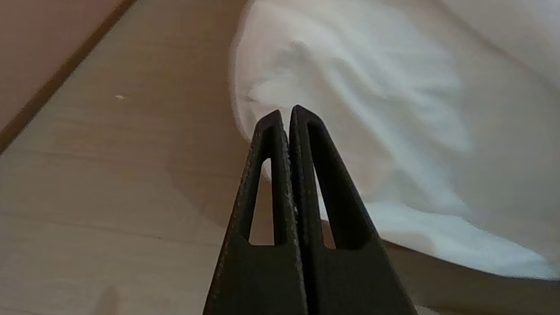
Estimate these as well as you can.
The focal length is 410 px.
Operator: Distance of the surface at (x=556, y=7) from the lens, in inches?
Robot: 12.8 in
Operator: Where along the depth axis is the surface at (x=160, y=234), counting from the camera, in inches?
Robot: 33.0 in
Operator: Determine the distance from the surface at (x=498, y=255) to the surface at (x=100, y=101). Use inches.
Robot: 39.6 in
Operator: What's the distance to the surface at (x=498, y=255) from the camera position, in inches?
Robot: 19.8 in
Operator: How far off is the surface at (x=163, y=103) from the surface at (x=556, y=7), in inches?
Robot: 36.9 in
